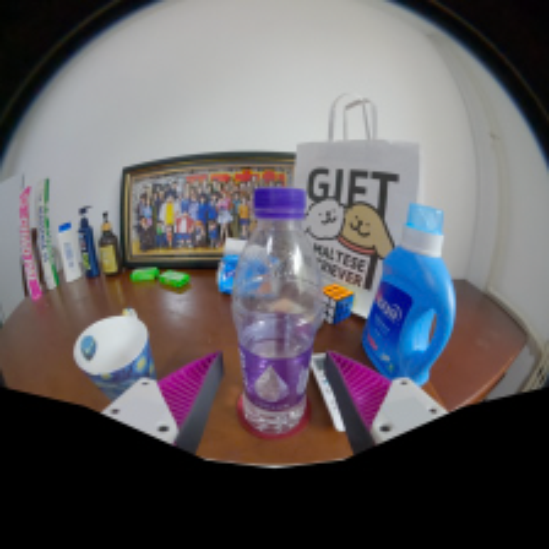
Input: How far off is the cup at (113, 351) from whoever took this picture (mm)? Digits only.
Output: 190
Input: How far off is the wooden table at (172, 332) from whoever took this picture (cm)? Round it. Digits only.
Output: 34
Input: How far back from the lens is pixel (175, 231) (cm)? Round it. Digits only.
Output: 59
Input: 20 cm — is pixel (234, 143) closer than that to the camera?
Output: no
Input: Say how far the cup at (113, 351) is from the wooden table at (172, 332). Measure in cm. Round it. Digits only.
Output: 15
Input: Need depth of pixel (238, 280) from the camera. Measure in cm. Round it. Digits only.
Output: 13
